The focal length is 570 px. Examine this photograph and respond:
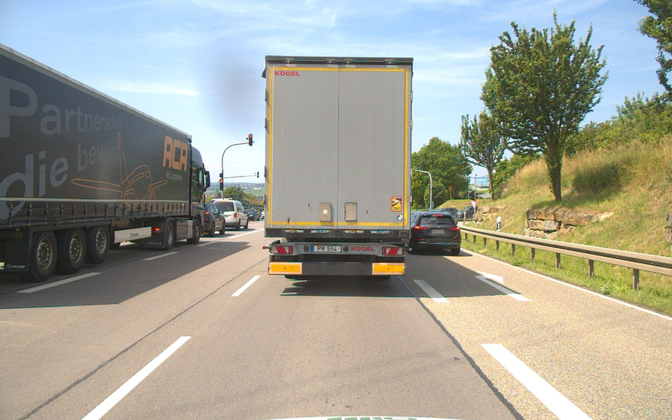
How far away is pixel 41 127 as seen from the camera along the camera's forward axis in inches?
419

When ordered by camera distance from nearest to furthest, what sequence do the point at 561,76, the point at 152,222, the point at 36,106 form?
the point at 36,106 → the point at 152,222 → the point at 561,76

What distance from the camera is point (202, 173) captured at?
23.8 meters

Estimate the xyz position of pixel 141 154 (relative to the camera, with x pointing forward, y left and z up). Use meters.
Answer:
(16.01, 5.46, 1.47)

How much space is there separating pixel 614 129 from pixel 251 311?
25.1 metres

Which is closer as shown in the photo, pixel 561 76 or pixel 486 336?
pixel 486 336

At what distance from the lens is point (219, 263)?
49.7ft

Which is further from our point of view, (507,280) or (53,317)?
(507,280)

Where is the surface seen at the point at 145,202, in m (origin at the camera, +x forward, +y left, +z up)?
(16.41, 5.48, 0.20)

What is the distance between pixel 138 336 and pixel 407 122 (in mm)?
5398

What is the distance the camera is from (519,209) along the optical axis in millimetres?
28852

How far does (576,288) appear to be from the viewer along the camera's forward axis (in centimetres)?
1148

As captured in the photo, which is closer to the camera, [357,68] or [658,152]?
[357,68]

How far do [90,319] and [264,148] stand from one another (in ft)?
12.4

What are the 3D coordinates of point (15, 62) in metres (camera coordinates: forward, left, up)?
(9.87, 5.54, 2.44)

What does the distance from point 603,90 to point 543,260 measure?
819 centimetres

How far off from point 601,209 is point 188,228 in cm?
1498

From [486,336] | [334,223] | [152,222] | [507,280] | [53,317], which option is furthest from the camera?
[152,222]

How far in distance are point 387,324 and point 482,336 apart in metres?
1.26

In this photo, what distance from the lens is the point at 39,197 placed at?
1050cm

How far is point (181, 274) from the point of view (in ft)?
41.5

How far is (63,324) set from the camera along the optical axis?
726 centimetres

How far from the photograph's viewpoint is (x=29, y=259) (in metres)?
10.5
